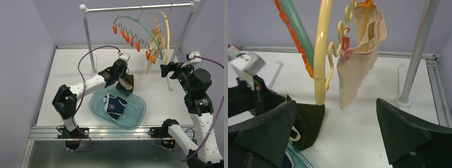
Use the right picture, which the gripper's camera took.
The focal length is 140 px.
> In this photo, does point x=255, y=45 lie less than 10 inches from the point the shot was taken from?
No.
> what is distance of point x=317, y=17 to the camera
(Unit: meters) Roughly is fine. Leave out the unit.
0.64
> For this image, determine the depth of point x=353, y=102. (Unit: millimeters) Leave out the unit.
565
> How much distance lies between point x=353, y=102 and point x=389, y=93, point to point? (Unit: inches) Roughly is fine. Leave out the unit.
6
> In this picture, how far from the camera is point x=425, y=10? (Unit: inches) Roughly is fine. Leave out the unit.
10
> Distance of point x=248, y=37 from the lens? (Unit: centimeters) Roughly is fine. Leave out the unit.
82
